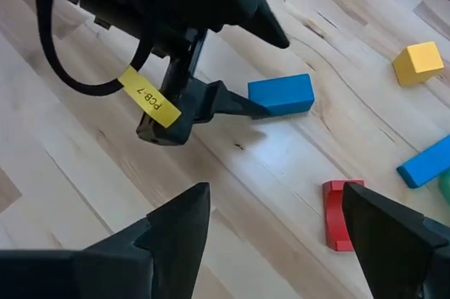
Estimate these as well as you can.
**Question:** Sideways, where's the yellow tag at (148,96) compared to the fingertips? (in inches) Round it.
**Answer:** Left by 3 in.

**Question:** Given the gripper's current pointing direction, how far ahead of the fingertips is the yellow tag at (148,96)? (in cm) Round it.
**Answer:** Roughly 7 cm.

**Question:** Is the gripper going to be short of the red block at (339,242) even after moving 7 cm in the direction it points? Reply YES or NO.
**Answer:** YES.

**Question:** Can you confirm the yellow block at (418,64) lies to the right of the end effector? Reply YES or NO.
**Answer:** YES.

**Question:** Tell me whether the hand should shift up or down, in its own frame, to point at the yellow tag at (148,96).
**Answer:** Up.

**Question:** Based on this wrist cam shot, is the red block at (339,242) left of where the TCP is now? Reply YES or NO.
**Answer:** NO.

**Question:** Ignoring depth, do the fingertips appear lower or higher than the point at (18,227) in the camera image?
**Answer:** Higher.

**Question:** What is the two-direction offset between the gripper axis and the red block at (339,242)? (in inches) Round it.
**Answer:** Right by 3 in and down by 4 in.

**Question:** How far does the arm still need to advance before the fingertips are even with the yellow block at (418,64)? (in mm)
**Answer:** Roughly 181 mm.

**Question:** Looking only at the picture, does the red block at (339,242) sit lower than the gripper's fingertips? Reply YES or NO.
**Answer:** YES.

